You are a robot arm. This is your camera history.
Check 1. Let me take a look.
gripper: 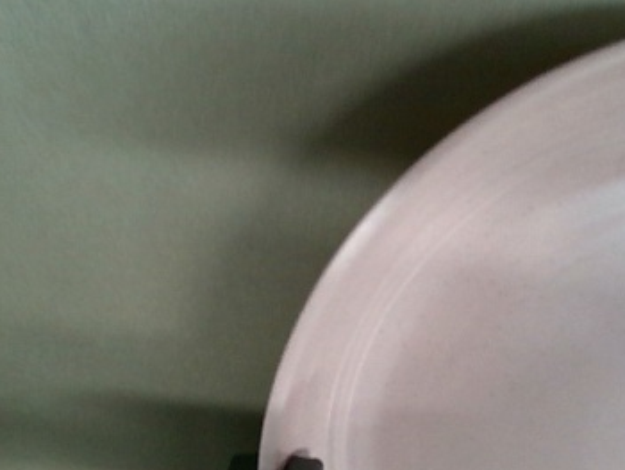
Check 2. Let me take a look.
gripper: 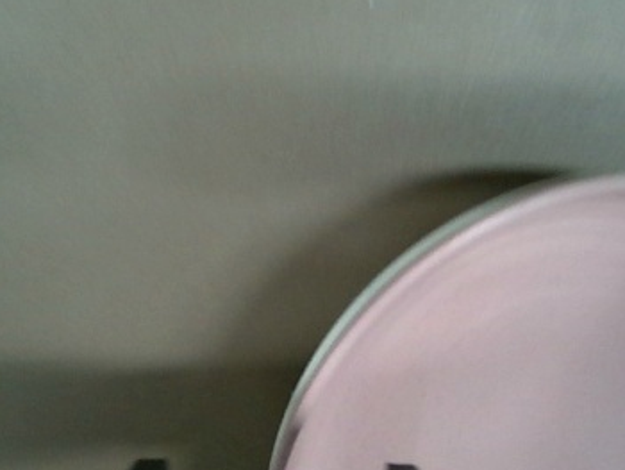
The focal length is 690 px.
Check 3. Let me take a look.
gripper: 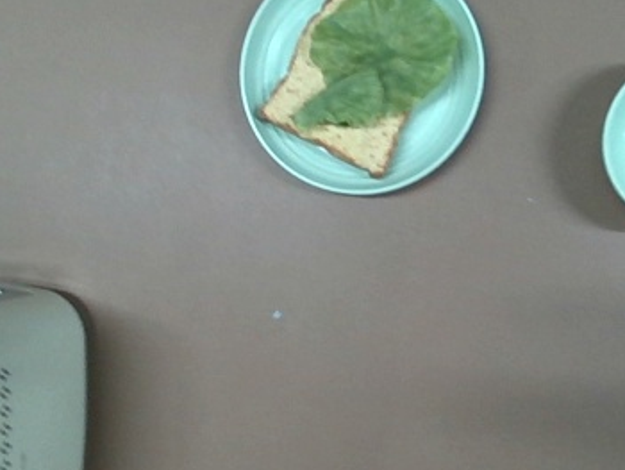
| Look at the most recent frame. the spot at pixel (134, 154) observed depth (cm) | 61.6 |
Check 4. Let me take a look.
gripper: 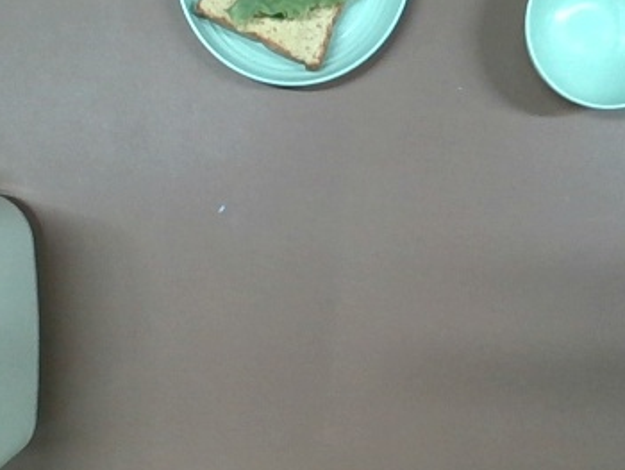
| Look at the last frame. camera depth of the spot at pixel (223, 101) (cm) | 61.6 |
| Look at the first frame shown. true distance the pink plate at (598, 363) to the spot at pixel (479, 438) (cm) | 3.3 |
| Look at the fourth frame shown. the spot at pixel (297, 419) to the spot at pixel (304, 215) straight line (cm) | 18.9 |
